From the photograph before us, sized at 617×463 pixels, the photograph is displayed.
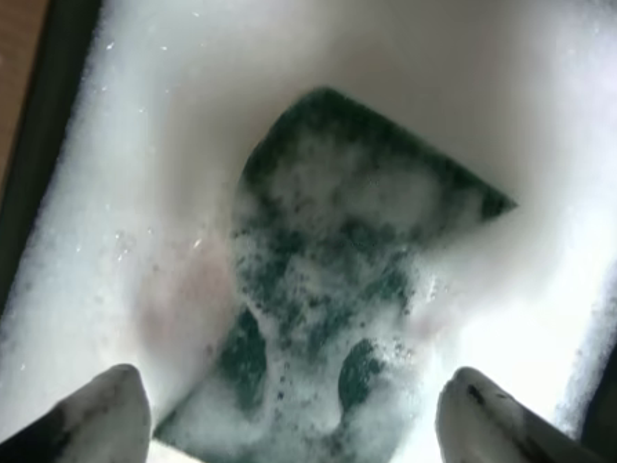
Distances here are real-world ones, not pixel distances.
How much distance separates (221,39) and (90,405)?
10.2cm

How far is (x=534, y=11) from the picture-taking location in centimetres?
12.6

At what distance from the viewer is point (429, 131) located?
134mm

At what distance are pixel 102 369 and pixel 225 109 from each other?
96 mm

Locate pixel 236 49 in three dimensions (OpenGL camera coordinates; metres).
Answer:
(-0.021, 0.053, -0.129)

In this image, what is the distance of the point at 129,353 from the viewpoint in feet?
0.48

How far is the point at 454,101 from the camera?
13.1cm

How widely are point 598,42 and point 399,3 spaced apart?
0.06 m

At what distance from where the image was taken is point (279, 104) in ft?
0.43

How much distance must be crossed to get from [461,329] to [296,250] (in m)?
0.06

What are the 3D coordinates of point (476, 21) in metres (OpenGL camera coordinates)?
(0.047, 0.059, -0.126)

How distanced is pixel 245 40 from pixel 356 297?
3.25 inches

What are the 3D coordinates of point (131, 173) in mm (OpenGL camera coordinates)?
(-55, 18, -139)

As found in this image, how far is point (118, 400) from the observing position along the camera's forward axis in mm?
84

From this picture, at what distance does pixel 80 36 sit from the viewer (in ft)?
0.44

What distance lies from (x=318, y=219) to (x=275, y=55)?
0.161ft

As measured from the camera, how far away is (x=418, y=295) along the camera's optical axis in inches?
5.58

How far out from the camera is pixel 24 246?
0.15 meters
